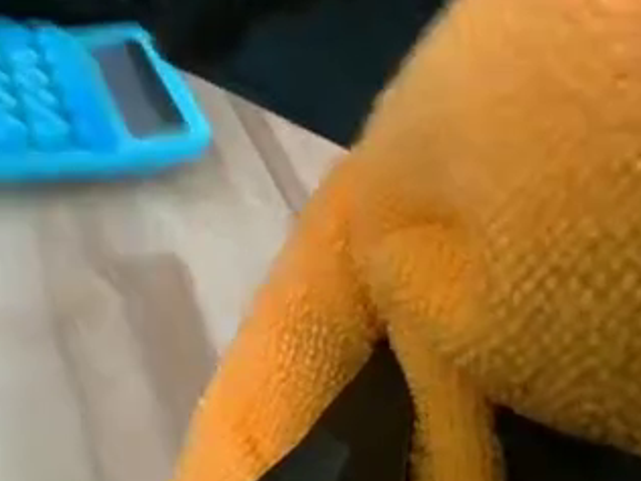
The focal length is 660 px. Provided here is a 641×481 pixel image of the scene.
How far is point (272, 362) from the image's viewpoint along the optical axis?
0.318 ft

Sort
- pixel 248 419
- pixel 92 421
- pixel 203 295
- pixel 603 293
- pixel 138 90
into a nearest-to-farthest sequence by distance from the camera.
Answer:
pixel 603 293 < pixel 248 419 < pixel 92 421 < pixel 203 295 < pixel 138 90

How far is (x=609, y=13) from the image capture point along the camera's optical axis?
0.074 meters

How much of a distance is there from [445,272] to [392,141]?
21mm

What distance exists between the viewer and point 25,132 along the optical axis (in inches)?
12.75

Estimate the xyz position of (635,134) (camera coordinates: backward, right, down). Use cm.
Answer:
(-7.2, 3.6, -1.2)

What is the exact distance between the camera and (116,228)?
13.00 inches

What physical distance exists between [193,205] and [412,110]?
283 millimetres

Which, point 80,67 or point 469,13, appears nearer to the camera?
point 469,13

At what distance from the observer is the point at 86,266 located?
1.009 ft

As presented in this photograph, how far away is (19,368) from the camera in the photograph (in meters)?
0.261

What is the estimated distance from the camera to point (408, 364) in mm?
82

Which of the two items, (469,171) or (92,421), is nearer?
(469,171)

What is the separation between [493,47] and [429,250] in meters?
0.027

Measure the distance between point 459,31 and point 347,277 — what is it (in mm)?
37

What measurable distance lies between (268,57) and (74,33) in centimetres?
32.6

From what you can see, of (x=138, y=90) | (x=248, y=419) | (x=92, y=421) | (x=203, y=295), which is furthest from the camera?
(x=138, y=90)

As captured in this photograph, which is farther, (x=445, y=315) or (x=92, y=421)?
(x=92, y=421)

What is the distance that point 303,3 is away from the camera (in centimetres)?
11.7

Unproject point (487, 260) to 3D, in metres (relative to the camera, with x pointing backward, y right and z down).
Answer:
(-0.079, 0.021, 0.003)

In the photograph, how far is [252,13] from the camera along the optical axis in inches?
4.68

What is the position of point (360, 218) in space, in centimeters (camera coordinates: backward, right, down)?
(-9.3, 0.6, -0.3)

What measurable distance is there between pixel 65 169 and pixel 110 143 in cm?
2.6
